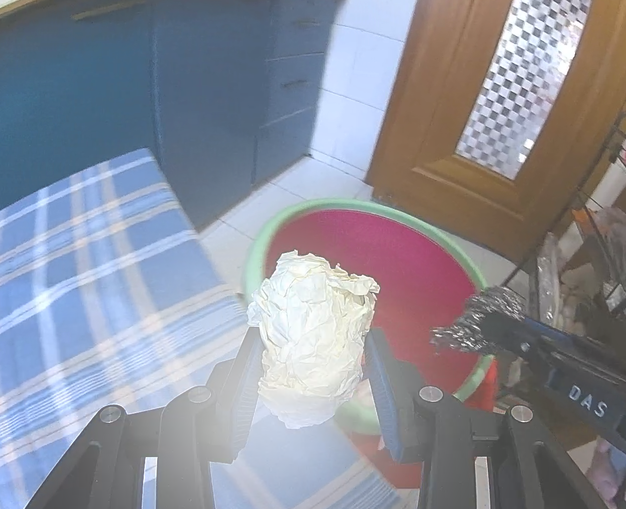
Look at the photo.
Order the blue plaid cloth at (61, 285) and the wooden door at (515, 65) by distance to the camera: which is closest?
the blue plaid cloth
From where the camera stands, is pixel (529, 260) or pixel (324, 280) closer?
pixel (324, 280)
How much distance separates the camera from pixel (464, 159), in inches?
37.9 inches
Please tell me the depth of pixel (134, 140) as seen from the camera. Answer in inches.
22.2 inches
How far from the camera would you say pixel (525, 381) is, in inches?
19.6 inches
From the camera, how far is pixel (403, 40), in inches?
34.4 inches
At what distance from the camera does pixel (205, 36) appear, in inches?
21.8 inches
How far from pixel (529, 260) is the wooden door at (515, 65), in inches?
24.1 inches
